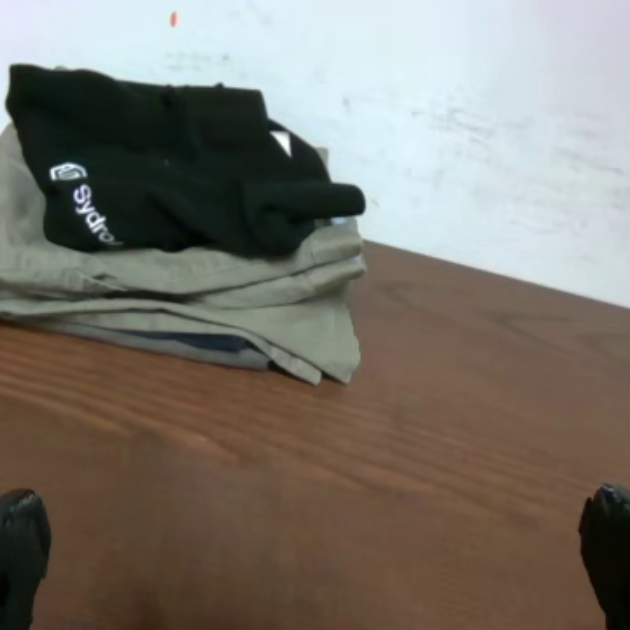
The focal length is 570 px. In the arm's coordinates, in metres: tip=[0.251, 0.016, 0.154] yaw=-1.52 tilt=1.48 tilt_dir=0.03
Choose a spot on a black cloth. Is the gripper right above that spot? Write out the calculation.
Black cloth: pixel (163, 168)
Spot straight below the gripper: below the picture
Error right in the picture ≈ -0.091 m
Error up in the picture ≈ 0.309 m
Picture right, in the arm's axes = (cos(yaw), sin(yaw)) = (cos(-1.52), sin(-1.52)) = (0.051, -0.999)
Picture up, in the arm's axes = (-sin(yaw), cos(yaw)) = (0.999, 0.051)
Move = error right · picture right + error up · picture up = -0.091 · (0.051, -0.999) + 0.309 · (0.999, 0.051) = (0.304, 0.107) m
Target = tip + move = (0.251, 0.016) + (0.304, 0.107) = (0.555, 0.123) m
Length of the move = √(0.304² + 0.107²) = 0.322 m
Lined up (within 0.02 m)? 0.322 ≥ 0.02, so no
